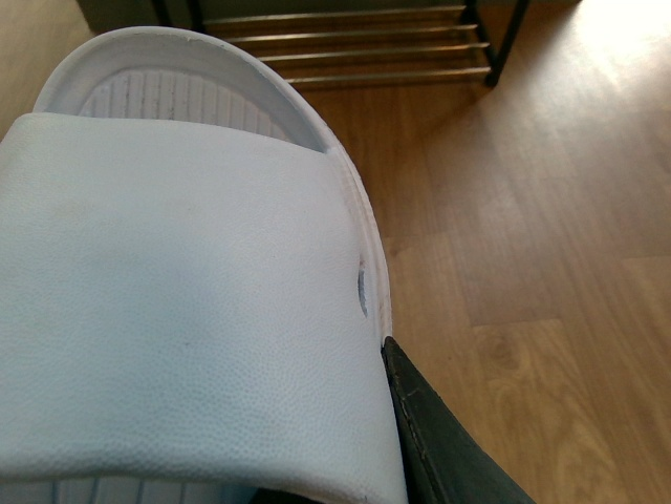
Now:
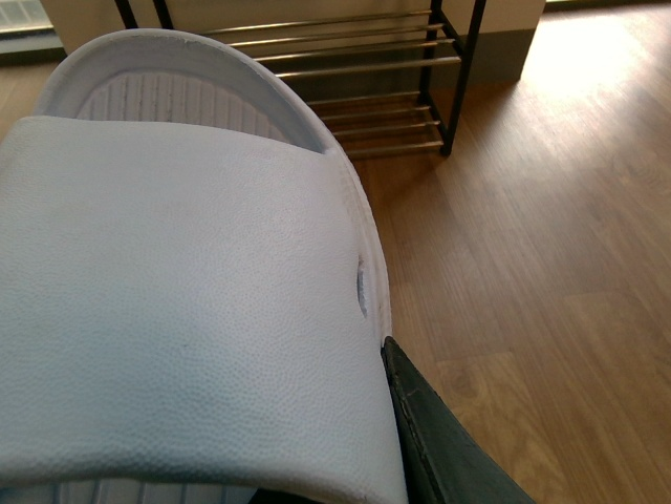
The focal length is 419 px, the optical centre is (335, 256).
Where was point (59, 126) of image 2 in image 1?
moved
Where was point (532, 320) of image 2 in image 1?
[584, 284]
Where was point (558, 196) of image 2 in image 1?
[621, 142]
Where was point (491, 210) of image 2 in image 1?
[542, 153]
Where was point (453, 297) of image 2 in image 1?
[495, 253]
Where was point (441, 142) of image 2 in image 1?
[488, 69]
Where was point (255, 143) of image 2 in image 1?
moved
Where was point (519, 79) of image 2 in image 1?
[581, 0]
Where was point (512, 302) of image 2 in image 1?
[562, 263]
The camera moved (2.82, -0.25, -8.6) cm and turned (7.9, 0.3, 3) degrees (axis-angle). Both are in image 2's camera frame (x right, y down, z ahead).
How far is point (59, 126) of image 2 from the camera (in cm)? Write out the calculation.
In image 1: it moved, so can't triangulate
Depth ~ 8.4 cm
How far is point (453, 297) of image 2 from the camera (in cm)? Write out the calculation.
In image 1: (495, 253)
Lens distortion: small
Corrected for the turn = (495, 253) rotated by (-7.9, -0.3, -3) degrees = (495, 303)
Parallax in x = 495 - 453 = 42 px
Pixels from centre = 495 - 335 = 160 px
Depth = (focal length * move right - pixels from centre * move ahead) / parallax = (419 * 2.82 - 160 * (-8.6)) / 42 = (1181.58 - (-1376)) / 42 = 2557.58 / 42 = 60.9 cm
